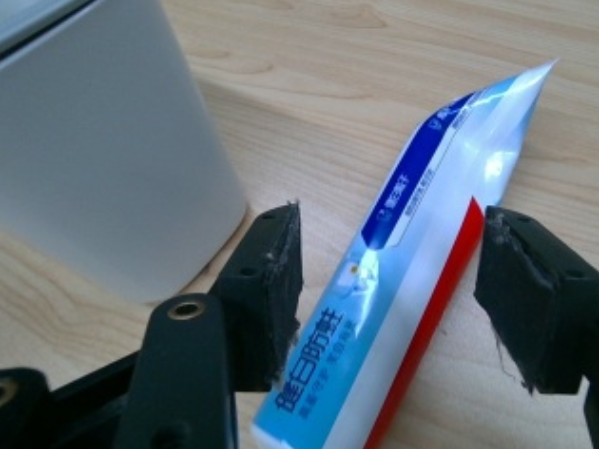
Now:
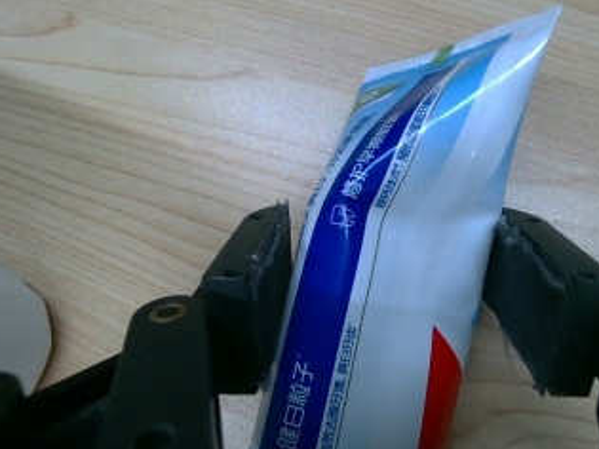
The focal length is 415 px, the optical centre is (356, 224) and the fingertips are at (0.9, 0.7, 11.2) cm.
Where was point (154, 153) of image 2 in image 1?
[313, 130]
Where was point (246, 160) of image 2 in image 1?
[366, 137]
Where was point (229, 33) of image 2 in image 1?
[360, 78]
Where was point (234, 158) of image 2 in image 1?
[359, 136]
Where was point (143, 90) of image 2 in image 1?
[309, 101]
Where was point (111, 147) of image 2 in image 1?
[288, 125]
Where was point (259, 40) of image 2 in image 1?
[377, 83]
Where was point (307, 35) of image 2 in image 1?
[406, 82]
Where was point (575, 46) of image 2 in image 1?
[563, 95]
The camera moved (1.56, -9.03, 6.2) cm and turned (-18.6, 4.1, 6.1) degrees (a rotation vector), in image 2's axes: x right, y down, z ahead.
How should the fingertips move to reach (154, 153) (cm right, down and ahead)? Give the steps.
In image 1: (313, 130)
Lens distortion: small
With the camera's turn undone = (313, 130) rotated by (18.6, -4.1, -6.1) degrees = (255, -23)
Parallax in y = -23 - 153 = -176 px
Pixels from centre = -23 - 224 = -247 px
Depth = (focal length × move down - pixels from centre × move ahead) / parallax = (415 × (-9.03) - (-247) × 6.2) / (-176) = (-3747.45 - (-1531.4)) / (-176) = -2216.05 / (-176) = 12.6 cm
Right of the camera = (x - centre x) × depth / focal length = (154 - 356) × 12.6 / 415 = -6.1 cm
Down from the camera = (y - centre y) × depth / focal length = (153 - 224) × 12.6 / 415 = -2.2 cm
From the fingertips = (right, down, depth) - fingertips = (-6.1, -2.2, 12.6) - (0.9, 0.7, 11.2) = (-7.0, -2.9, 1.4) cm
Between the fingers? no
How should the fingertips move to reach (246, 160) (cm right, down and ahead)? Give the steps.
In image 1: (366, 137)
Lens distortion: small
With the camera's turn undone = (366, 137) rotated by (18.6, -4.1, -6.1) degrees = (317, -19)
Parallax in y = -19 - 160 = -179 px
Pixels from centre = -19 - 224 = -243 px
Depth = (focal length × move down - pixels from centre × move ahead) / parallax = (415 × (-9.03) - (-243) × 6.2) / (-179) = (-3747.45 - (-1506.6)) / (-179) = -2240.85 / (-179) = 12.5 cm
Right of the camera = (x - centre x) × depth / focal length = (246 - 356) × 12.5 / 415 = -3.3 cm
Down from the camera = (y - centre y) × depth / focal length = (160 - 224) × 12.5 / 415 = -1.9 cm
From the fingertips = (right, down, depth) - fingertips = (-3.3, -1.9, 12.5) - (0.9, 0.7, 11.2) = (-4.2, -2.6, 1.3) cm
Between the fingers? no
